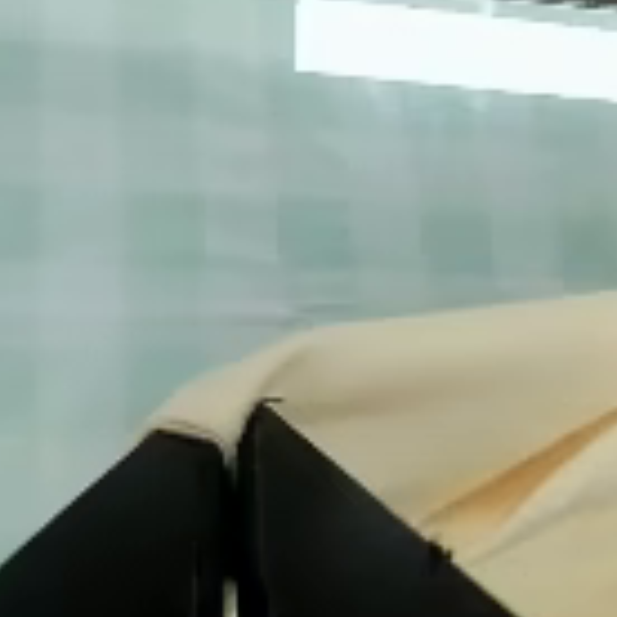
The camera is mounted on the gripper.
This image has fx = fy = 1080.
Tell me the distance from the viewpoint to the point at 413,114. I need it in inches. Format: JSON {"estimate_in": 22.7}
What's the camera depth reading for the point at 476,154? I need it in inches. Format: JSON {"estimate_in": 22.9}
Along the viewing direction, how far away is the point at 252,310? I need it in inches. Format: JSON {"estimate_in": 19.9}
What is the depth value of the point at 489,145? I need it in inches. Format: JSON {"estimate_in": 23.0}
